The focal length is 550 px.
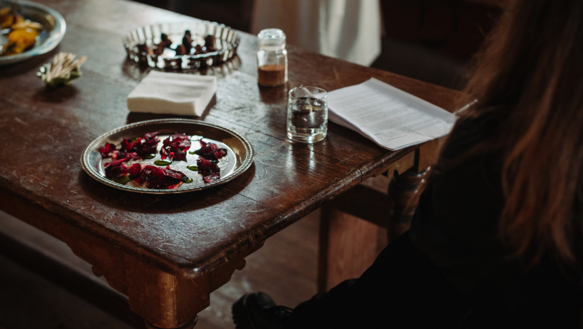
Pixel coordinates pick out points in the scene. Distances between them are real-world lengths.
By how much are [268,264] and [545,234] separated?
1.47 metres

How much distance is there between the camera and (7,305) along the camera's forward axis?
1773mm

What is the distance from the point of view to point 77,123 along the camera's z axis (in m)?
1.14

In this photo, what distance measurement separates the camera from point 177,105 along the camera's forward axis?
116 centimetres

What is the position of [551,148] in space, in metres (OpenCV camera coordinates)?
(0.27, -0.02, 0.57)

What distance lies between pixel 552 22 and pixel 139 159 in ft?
2.33

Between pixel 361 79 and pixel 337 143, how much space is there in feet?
1.18

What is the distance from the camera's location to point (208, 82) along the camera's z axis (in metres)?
1.25

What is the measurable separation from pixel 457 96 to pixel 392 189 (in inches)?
10.3

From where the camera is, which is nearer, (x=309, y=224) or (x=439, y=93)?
(x=439, y=93)

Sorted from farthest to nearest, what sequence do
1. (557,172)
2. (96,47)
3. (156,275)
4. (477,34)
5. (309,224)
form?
(477,34)
(309,224)
(96,47)
(156,275)
(557,172)

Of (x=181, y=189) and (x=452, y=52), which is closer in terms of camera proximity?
(x=181, y=189)

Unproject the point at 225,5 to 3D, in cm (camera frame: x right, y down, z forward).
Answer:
(-41, -99, 341)

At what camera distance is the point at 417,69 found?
2.48m

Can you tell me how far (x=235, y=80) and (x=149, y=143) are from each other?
1.32 ft

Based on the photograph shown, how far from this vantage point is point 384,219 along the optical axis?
5.11 ft

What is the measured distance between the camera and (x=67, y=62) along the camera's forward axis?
1.34 m

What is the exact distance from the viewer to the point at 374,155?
101cm

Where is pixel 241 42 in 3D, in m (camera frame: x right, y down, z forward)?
(-0.15, -0.36, 1.62)

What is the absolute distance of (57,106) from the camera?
4.00ft

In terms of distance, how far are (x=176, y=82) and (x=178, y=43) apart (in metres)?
0.39

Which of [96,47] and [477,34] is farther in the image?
[477,34]

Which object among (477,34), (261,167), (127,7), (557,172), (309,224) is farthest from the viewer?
(477,34)
